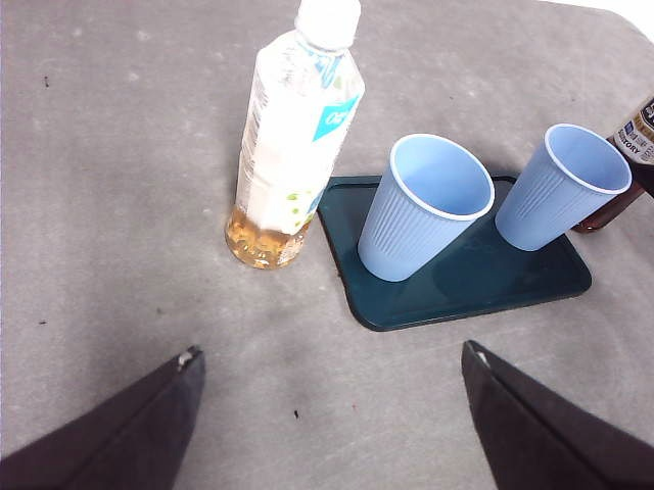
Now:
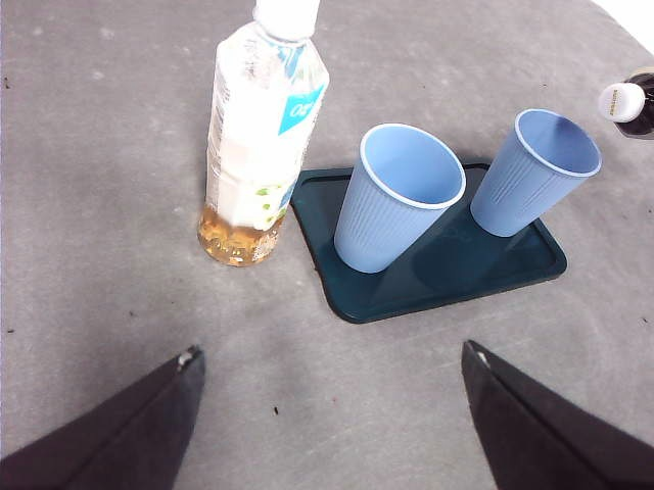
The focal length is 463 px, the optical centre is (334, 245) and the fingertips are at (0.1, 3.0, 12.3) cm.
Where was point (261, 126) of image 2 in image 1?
[296, 132]
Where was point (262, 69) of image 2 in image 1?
[300, 77]
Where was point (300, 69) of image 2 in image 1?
[338, 79]
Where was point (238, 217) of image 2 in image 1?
[267, 221]
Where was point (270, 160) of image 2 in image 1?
[302, 166]
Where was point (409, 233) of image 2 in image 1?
[434, 243]
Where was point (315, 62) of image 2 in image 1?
[352, 72]
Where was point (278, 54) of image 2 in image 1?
[317, 63]
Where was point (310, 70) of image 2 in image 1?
[346, 80]
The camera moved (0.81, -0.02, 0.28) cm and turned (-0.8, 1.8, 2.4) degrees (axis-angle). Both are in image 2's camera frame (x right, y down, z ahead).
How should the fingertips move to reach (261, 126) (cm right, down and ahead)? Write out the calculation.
Same point in image 1: (296, 132)
Lens distortion: small
Without the rotation = (296, 132) rotated by (0.8, -1.8, -2.4) degrees = (276, 127)
Disparity in x = 276 - 261 = 15 px
Pixels from centre = 276 - 334 = -58 px
Depth = (focal length * move right - pixels from centre * move ahead) / disparity = (463 * 0.81 - (-58) * 0.28) / 15 = (375.03 - (-16.24)) / 15 = 391.27 / 15 = 26.1 cm
Right of the camera = (x - centre x) * depth / focal length = (261 - 334) * 26.1 / 463 = -4.1 cm
Down from the camera = (y - centre y) * depth / focal length = (126 - 245) * 26.1 / 463 = -6.7 cm
Offset = (right, down, depth) - fingertips = (-4.1, -6.7, 26.1) - (0.1, 3.0, 12.3) = (-4.2, -9.7, 13.8) cm
Between the fingers? no
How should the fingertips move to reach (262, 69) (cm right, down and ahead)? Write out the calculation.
Same point in image 1: (300, 77)
Lens distortion: small
Without the rotation = (300, 77) rotated by (0.8, -1.8, -2.4) degrees = (278, 71)
Disparity in x = 278 - 262 = 16 px
Pixels from centre = 278 - 334 = -56 px
Depth = (focal length * move right - pixels from centre * move ahead) / disparity = (463 * 0.81 - (-56) * 0.28) / 16 = (375.03 - (-15.68)) / 16 = 390.71 / 16 = 24.4 cm
Right of the camera = (x - centre x) * depth / focal length = (262 - 334) * 24.4 / 463 = -3.8 cm
Down from the camera = (y - centre y) * depth / focal length = (69 - 245) * 24.4 / 463 = -9.3 cm
Offset = (right, down, depth) - fingertips = (-3.8, -9.3, 24.4) - (0.1, 3.0, 12.3) = (-3.9, -12.3, 12.1) cm
Between the fingers? no
